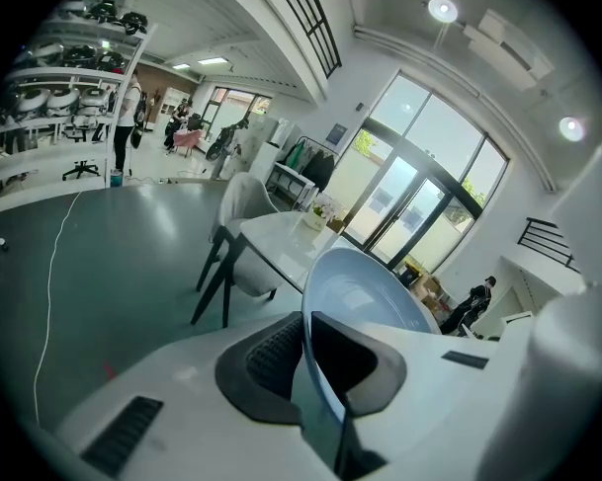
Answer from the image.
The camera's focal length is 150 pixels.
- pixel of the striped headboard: Not found.
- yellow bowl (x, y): Yellow bowl not visible.
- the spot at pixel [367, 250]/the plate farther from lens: spot at pixel [367, 250]
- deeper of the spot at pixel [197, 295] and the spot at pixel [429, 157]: spot at pixel [429, 157]
